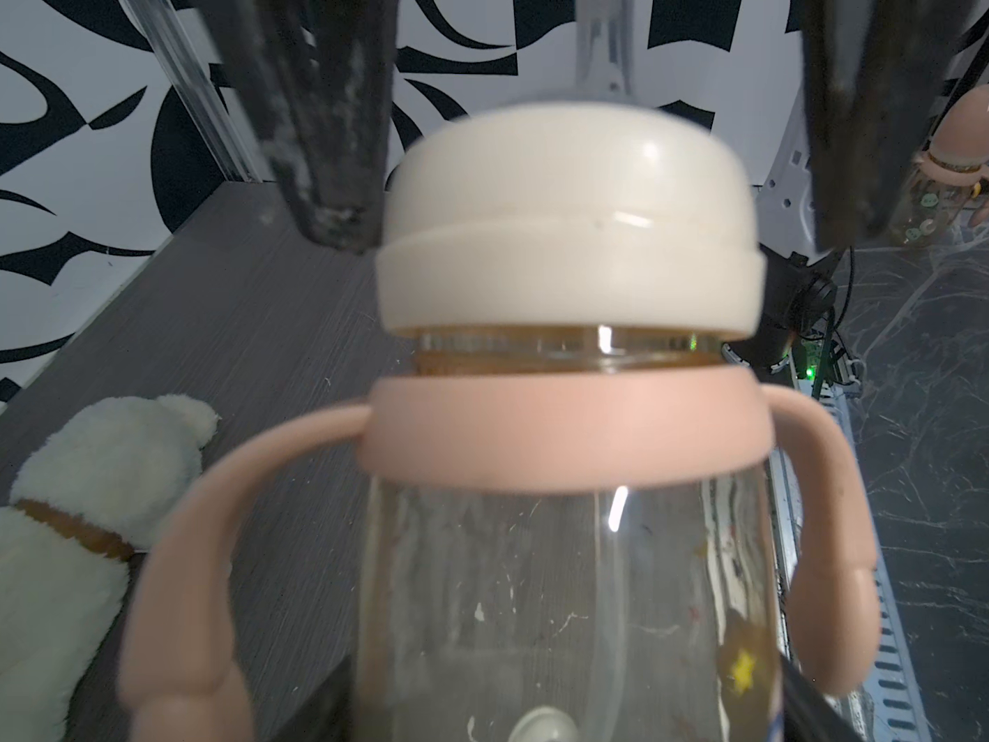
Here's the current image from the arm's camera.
required lateral move for the cream plush dog at pixel <103, 486> - Left
TCP advance needed to reach the cream plush dog at pixel <103, 486> - 19.5 cm
